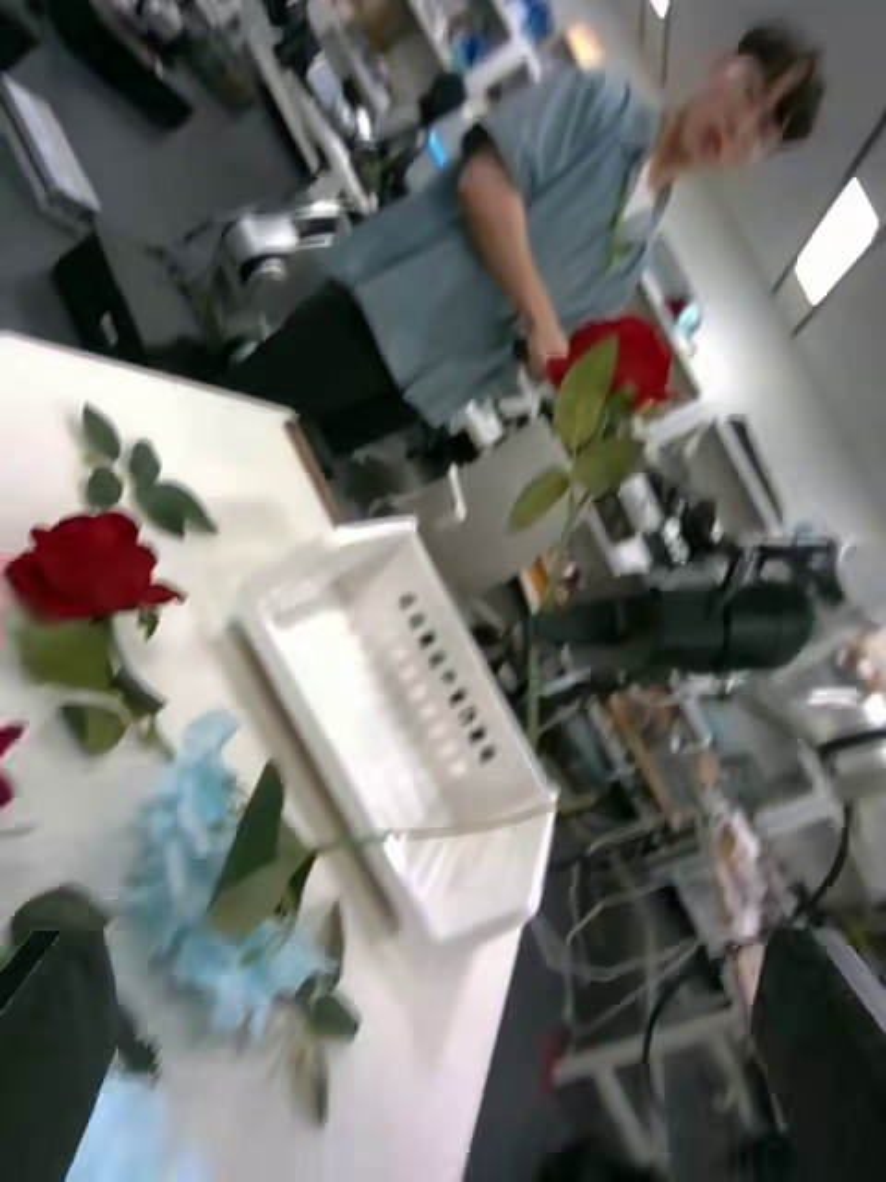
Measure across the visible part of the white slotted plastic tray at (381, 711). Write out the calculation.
True size ≈ 35.4 cm
Edges: (312, 548), (507, 921)
Apparent size = sqrt((507 - 312)^2 + (921 - 548)^2) = 421 px
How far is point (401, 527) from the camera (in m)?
0.773
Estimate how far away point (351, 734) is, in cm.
70.8
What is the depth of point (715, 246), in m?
5.121
